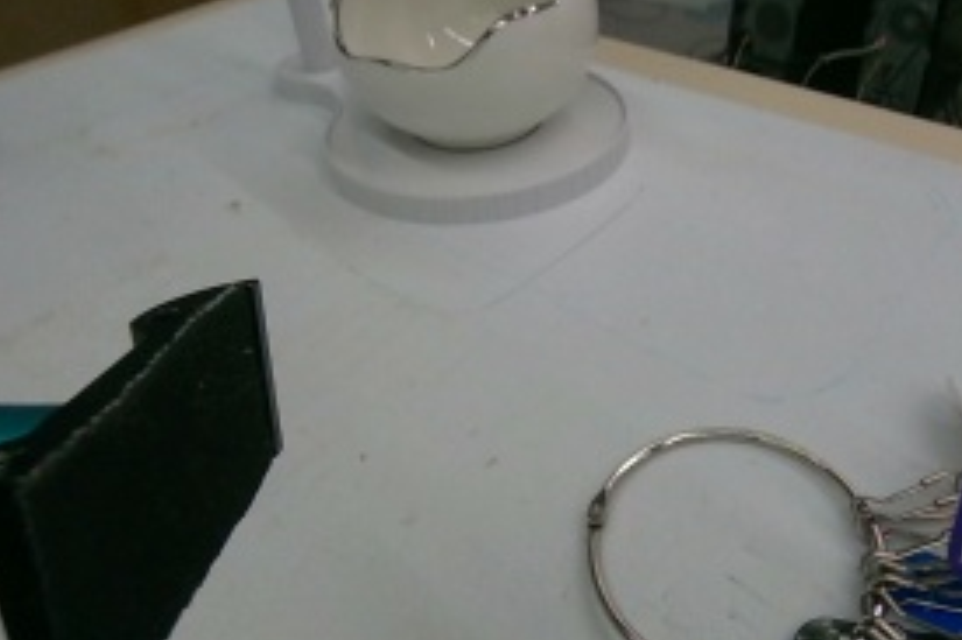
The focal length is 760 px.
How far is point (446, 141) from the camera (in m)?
0.385
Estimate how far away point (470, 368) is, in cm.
28.7
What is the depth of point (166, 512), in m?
0.066
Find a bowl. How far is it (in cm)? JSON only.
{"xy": [467, 15], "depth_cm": 42.9}
